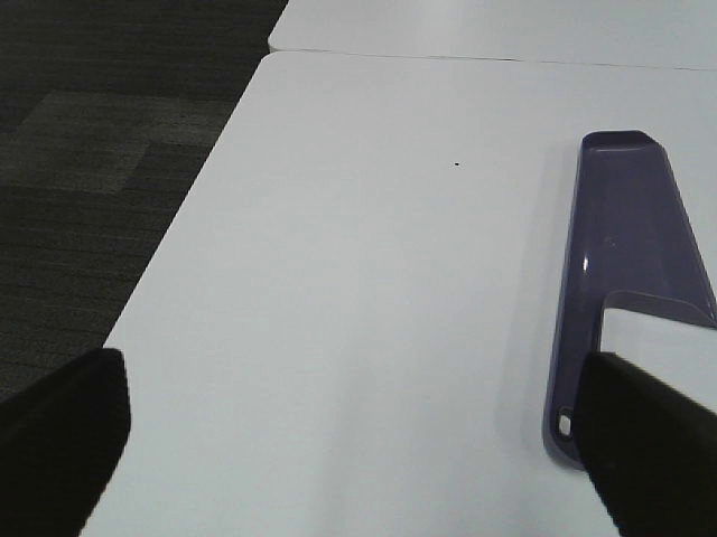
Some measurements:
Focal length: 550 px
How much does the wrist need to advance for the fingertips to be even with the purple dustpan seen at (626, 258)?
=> 12.3 inches
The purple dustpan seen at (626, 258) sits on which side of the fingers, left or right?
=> right
